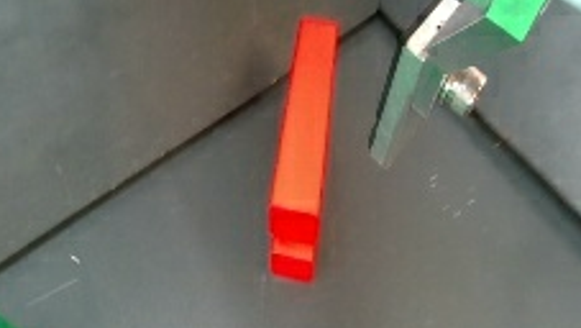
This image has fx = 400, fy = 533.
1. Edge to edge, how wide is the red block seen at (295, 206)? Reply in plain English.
For the red block seen at (295, 206), the width is 24 millimeters.
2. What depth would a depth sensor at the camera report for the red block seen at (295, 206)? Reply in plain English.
From the lens, the red block seen at (295, 206) is about 187 millimeters away.
